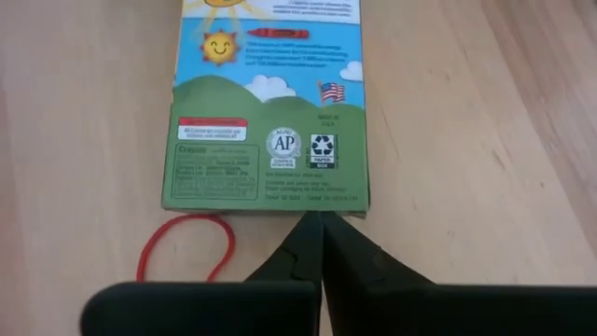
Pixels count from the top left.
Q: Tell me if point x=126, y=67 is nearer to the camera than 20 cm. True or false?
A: True.
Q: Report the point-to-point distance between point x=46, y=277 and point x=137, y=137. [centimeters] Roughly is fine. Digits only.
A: 7
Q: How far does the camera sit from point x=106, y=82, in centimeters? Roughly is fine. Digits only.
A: 14
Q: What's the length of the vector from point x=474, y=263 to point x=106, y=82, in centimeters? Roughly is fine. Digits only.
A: 19
